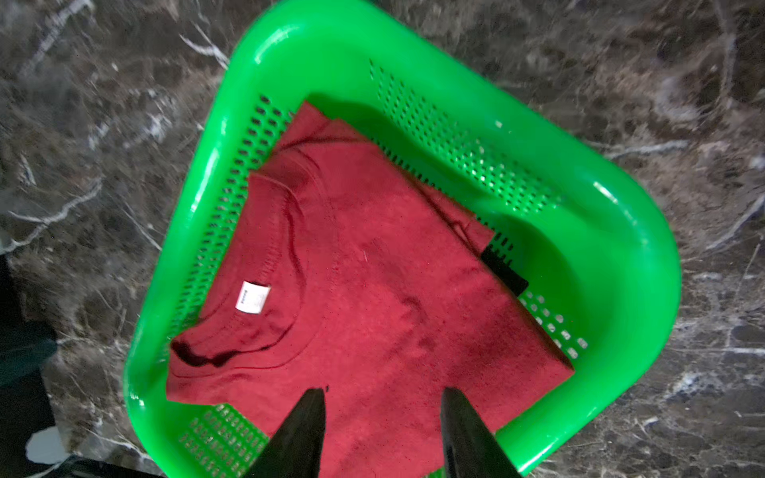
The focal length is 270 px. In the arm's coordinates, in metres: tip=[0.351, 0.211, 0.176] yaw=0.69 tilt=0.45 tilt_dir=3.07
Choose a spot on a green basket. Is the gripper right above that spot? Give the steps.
Green basket: pixel (583, 231)
Where the gripper would land: (426, 301)
Offset right in the picture ≈ 0.085 m
Offset up in the picture ≈ 0.049 m
Picture right, in the arm's axes = (cos(yaw), sin(yaw)) = (cos(0.69), sin(0.69)) = (0.771, 0.637)
Picture up, in the arm's axes = (-sin(yaw), cos(yaw)) = (-0.637, 0.771)
Move = offset right × picture right + offset up × picture up = 0.085 × (0.771, 0.637) + 0.049 × (-0.637, 0.771) = (0.034, 0.092) m
Goal = tip + move = (0.351, 0.211) + (0.034, 0.092) = (0.385, 0.303) m
Distance to move = √(0.034² + 0.092²) = 0.098 m
Lined up (within 0.02 m)? 0.098 ≥ 0.02, so no
